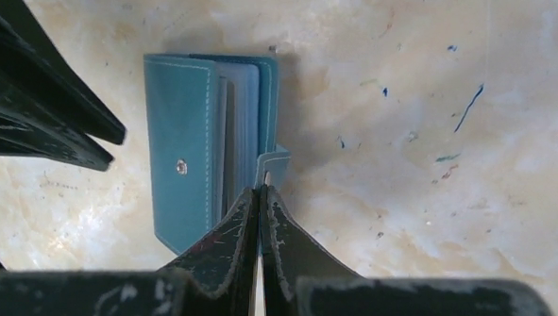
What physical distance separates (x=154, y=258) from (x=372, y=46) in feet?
0.623

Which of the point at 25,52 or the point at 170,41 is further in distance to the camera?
the point at 170,41

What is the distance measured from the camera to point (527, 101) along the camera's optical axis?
185 millimetres

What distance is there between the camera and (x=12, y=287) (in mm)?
33

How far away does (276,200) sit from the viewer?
0.418ft

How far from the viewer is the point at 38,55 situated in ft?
0.487

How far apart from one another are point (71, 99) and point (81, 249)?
0.158 metres

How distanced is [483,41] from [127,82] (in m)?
0.191

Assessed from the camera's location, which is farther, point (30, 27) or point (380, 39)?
point (380, 39)

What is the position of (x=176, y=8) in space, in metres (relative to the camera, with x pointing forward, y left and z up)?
(0.217, 0.056, 0.082)

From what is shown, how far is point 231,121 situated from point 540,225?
15.6 centimetres

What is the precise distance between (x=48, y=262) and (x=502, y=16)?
0.325 metres

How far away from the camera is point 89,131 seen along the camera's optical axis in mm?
182

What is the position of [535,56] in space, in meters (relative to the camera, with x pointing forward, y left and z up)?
(0.179, -0.113, 0.045)

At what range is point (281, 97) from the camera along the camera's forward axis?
0.215 m

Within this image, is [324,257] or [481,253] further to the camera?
[481,253]

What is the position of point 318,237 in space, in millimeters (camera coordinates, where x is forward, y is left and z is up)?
(232, -22, -44)

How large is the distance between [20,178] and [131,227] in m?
0.093

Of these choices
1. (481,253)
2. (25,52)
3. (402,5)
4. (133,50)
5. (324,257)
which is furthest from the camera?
(133,50)

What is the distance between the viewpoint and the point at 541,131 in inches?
7.35

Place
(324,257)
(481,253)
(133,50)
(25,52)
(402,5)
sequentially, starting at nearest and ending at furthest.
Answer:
(324,257)
(25,52)
(402,5)
(481,253)
(133,50)

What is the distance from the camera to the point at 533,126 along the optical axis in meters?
0.187

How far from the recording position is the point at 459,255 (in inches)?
8.40
